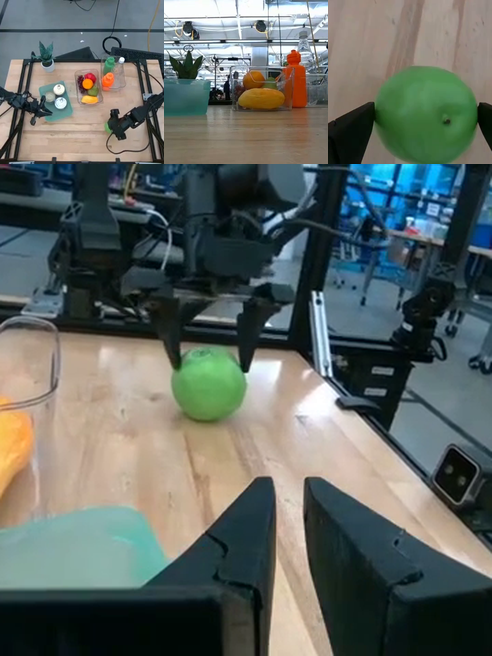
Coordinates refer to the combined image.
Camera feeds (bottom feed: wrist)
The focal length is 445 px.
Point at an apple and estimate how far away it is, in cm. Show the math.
Pixel: (209, 387)
Edges: (171, 384), (246, 384)
Span in pixels = 246 − 171 = 75 px
Physical span ≈ 7.9 cm
Depth = focal length × physical span / span in pixels = 445 × 7.9 / 75 = 46.9 cm
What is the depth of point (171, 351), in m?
0.459
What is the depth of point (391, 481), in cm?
44.4
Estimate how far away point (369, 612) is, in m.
0.065
